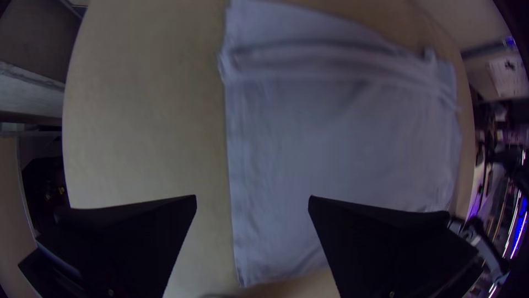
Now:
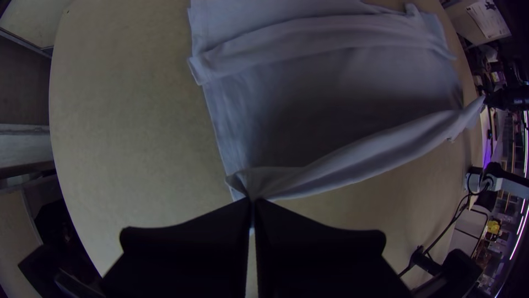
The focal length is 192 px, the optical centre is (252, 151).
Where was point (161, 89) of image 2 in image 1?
[186, 77]
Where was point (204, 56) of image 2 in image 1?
[234, 57]
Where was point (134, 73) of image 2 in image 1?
[162, 55]
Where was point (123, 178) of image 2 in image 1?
[128, 152]
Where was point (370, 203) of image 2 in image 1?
hidden
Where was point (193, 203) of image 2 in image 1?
[190, 190]
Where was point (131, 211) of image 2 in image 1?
[128, 185]
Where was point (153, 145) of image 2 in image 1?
[165, 128]
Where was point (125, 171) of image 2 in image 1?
[132, 145]
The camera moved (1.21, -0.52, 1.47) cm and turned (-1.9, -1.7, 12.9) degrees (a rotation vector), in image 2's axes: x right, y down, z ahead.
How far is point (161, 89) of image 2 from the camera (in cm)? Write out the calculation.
Match in image 1: (186, 77)
Lens distortion: too large to triangulate
Depth ≈ 19.9 cm
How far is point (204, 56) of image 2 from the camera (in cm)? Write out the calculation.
Match in image 1: (234, 57)
Lens distortion: too large to triangulate
Depth ≈ 18.9 cm
